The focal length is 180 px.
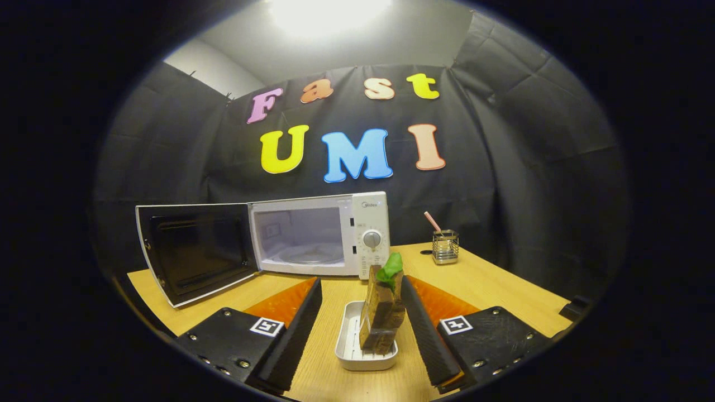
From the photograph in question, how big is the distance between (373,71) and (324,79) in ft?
1.07

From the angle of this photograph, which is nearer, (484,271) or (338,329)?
(338,329)

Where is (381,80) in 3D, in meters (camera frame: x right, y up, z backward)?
(0.112, 0.898, -0.856)

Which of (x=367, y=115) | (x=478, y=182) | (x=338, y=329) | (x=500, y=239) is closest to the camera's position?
(x=338, y=329)

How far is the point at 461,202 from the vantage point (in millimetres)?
785

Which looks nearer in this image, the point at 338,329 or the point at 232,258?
the point at 338,329

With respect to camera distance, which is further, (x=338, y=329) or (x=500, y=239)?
(x=500, y=239)

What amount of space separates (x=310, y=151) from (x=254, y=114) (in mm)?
604

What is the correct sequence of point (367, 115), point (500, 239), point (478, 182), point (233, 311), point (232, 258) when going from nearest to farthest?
1. point (233, 311)
2. point (232, 258)
3. point (500, 239)
4. point (478, 182)
5. point (367, 115)

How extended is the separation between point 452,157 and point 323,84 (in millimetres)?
939

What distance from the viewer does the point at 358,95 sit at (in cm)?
86.2

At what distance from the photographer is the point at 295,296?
103 mm

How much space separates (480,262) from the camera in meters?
0.46

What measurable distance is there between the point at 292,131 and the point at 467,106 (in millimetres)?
1001

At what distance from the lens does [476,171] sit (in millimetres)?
739

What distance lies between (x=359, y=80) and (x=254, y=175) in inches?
35.85

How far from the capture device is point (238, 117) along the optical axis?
0.92 metres

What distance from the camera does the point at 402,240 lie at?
83.6 centimetres

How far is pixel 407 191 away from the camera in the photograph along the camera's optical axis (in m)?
0.84

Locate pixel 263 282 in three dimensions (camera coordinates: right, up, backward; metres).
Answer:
(-0.273, -0.236, -0.412)

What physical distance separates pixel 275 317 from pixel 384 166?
0.84 meters

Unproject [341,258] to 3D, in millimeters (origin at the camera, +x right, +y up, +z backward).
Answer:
(-63, -167, -504)

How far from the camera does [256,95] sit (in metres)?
0.92
